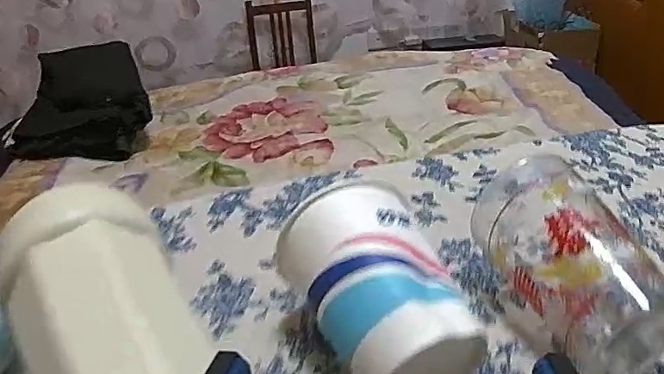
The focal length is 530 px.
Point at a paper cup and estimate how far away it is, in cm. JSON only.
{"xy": [395, 320], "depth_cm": 18.7}
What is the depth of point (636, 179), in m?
0.35
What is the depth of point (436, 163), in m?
0.38
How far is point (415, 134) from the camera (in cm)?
99.6
